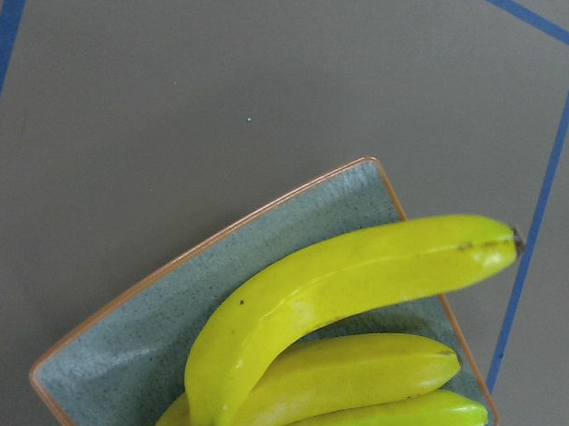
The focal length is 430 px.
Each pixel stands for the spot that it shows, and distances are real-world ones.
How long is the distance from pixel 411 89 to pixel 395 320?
0.551 feet

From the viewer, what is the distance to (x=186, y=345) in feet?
0.762

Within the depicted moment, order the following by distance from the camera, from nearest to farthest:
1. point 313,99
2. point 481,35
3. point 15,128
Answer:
1. point 15,128
2. point 313,99
3. point 481,35

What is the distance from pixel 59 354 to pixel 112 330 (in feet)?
0.083

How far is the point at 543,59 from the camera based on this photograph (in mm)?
354

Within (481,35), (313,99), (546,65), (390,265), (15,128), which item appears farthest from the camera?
(546,65)

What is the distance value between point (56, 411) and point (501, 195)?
339mm

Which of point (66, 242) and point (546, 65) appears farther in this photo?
point (546, 65)

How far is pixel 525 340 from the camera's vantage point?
1.237 feet

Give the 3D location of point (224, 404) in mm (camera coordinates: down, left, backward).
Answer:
(88, 28, -200)

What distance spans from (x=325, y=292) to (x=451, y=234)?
66 mm

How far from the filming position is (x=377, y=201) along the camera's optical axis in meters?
0.252

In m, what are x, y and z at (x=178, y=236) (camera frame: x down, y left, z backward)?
(0.015, 0.067, -0.275)

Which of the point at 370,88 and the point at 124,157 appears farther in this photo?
the point at 370,88

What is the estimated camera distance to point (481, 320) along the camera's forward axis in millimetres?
360

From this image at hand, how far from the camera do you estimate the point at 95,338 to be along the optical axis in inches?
8.37

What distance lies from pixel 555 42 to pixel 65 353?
16.34 inches

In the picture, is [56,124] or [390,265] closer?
[390,265]

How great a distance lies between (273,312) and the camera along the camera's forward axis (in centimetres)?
20.6

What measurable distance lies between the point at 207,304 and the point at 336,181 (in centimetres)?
9.7

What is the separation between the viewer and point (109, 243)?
0.264 meters

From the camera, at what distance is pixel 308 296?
20.9cm

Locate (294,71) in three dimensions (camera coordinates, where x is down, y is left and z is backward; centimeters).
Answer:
(-9.5, -0.7, -29.1)
